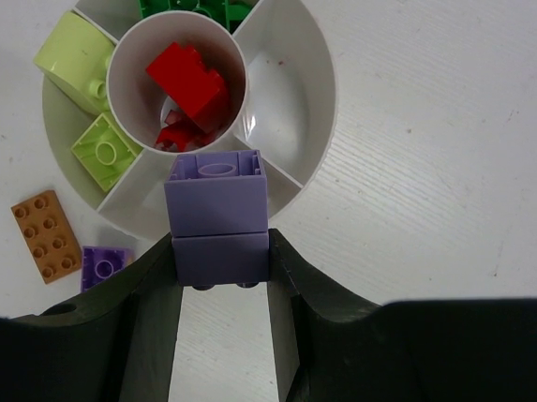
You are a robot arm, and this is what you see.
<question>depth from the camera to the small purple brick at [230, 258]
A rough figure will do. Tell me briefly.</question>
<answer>I'd estimate 12 cm.</answer>
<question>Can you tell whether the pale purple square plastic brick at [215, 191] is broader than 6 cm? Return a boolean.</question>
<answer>False</answer>
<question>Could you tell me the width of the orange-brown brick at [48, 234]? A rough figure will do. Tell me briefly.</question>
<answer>It's about 3 cm across.</answer>
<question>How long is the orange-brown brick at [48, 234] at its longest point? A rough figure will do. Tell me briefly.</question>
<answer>Maybe 6 cm.</answer>
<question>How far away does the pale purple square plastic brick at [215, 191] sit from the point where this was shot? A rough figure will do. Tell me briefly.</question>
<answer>It's 11 cm away.</answer>
